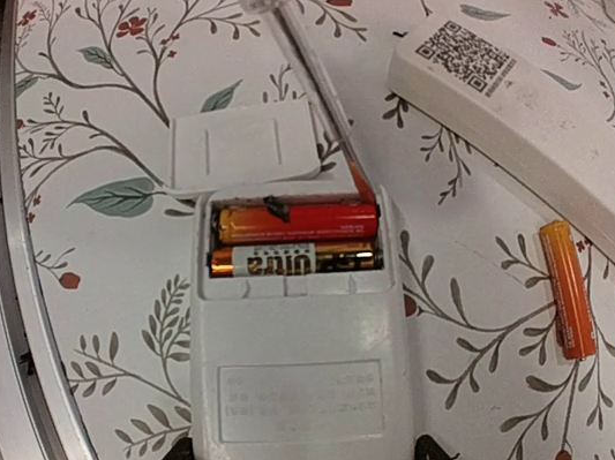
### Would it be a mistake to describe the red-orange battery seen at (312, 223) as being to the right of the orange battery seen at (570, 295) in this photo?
yes

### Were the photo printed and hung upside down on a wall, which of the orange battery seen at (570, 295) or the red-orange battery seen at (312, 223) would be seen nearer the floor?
the red-orange battery

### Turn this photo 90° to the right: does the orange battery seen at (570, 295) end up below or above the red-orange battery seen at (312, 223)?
below

